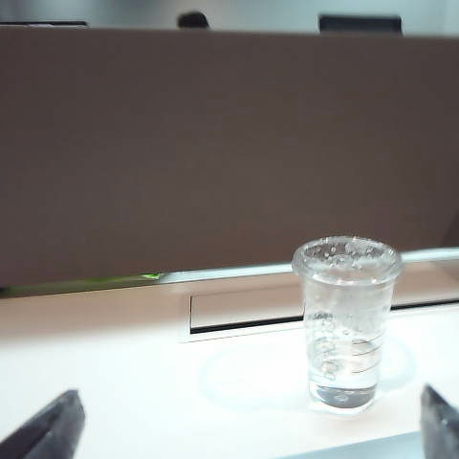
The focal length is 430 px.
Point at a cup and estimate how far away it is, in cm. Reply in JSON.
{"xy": [347, 273], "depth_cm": 35.9}
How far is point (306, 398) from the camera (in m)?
0.423
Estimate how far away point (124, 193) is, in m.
0.568
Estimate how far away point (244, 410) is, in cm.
40.8
